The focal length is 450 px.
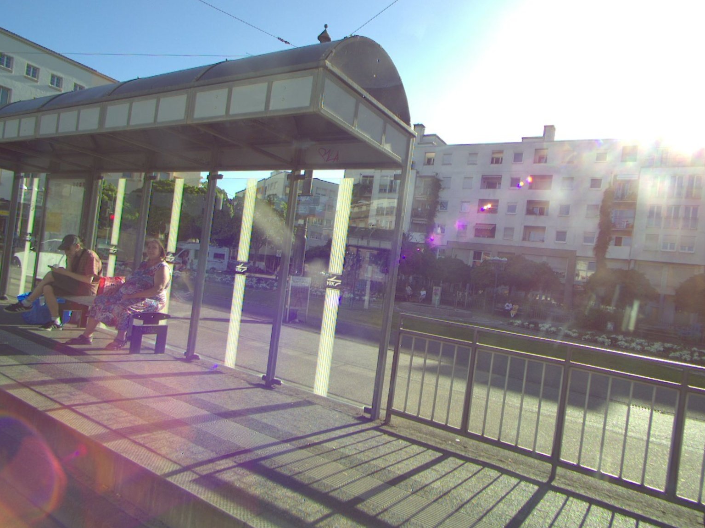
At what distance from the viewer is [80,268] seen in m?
6.19

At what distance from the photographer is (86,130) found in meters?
4.52

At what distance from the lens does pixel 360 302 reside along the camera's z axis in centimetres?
2294

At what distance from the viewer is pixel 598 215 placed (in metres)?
46.4

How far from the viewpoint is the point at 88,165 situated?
720 centimetres

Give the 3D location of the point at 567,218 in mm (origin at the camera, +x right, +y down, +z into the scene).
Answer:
(23204, -4690, 48051)

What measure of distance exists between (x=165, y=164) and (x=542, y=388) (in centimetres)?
696

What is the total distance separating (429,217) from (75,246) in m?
52.2

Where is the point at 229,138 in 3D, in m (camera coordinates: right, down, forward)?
(-1.06, -1.05, 4.01)

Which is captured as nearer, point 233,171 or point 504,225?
point 233,171

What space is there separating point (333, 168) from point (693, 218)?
2123 inches

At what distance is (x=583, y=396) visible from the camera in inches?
308

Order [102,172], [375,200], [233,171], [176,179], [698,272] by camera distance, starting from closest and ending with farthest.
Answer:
[233,171] < [176,179] < [102,172] < [698,272] < [375,200]

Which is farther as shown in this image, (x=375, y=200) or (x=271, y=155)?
(x=375, y=200)

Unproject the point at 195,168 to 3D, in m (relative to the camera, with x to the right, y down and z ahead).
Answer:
(-1.92, -1.12, 5.68)

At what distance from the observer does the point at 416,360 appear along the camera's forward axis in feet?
30.1

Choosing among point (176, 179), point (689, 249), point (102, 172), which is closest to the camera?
point (176, 179)

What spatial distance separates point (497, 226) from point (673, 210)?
55.5 ft

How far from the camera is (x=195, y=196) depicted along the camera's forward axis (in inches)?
1795

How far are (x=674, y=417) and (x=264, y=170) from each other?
7.18 metres

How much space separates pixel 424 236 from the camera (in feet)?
186

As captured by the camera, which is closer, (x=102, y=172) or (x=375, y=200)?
(x=102, y=172)

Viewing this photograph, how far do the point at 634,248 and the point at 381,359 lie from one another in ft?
147
